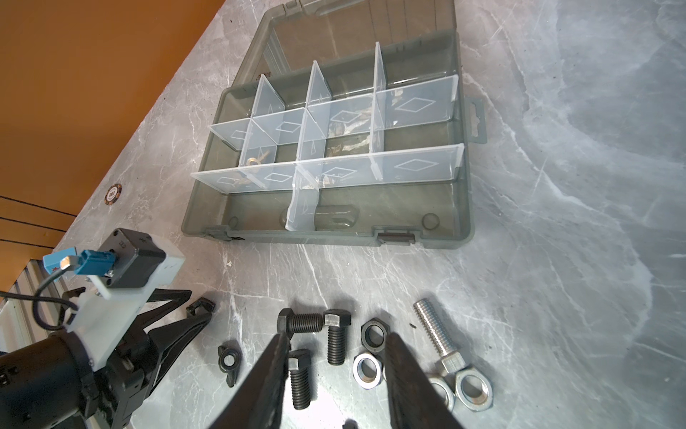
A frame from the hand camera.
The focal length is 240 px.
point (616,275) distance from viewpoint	17.1 cm
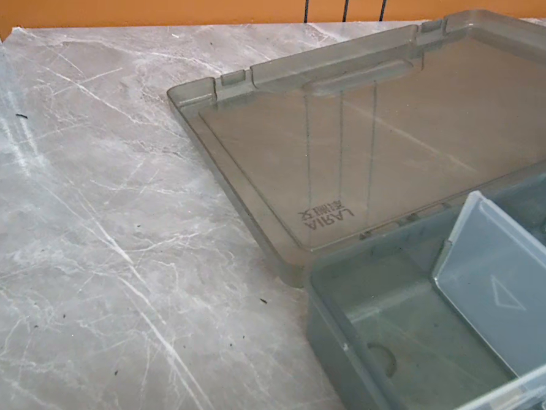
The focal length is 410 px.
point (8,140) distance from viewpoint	28.6 cm
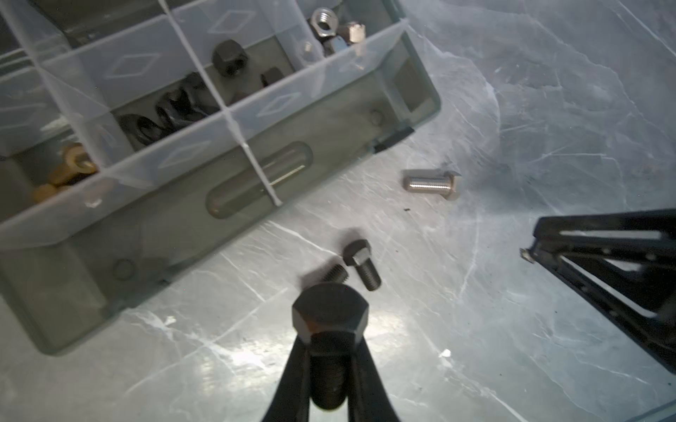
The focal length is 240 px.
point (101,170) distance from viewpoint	12.9 cm
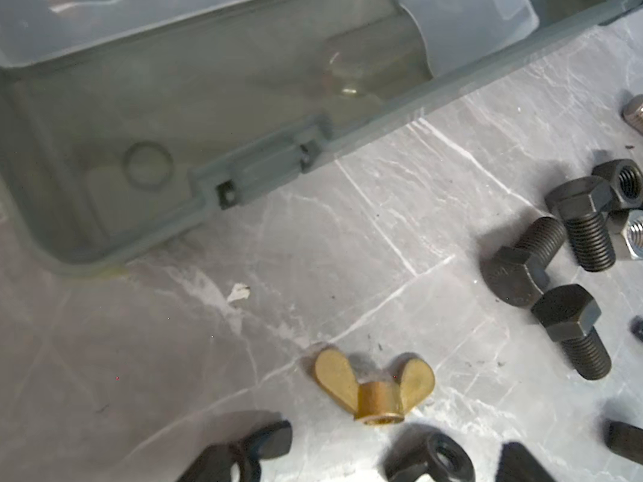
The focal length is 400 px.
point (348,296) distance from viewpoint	15.9 cm
